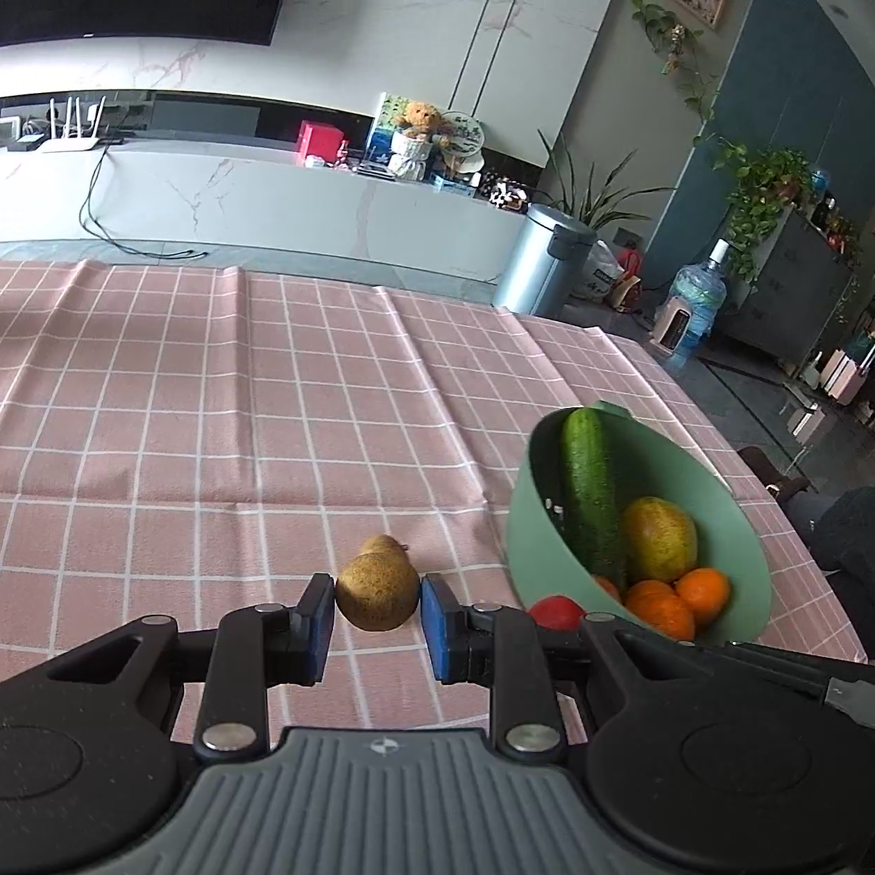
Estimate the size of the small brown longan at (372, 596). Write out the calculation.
Physical size ≈ 2.7 cm
Opposite edges: (350, 623), (408, 555)
Apparent size = √((408 - 350)² + (623 - 555)²) = 89 px
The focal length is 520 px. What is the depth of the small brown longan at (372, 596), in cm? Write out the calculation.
Distance = focal length · physical size / apparent size = 520 · 2.7 / 89 = 15.8 cm
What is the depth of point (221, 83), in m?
1.345
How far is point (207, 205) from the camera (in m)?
1.441
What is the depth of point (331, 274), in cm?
158.6
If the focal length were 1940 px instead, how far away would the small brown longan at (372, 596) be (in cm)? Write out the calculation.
Distance = focal length · physical size / apparent size = 1940 · 2.7 / 89 = 58.9 cm
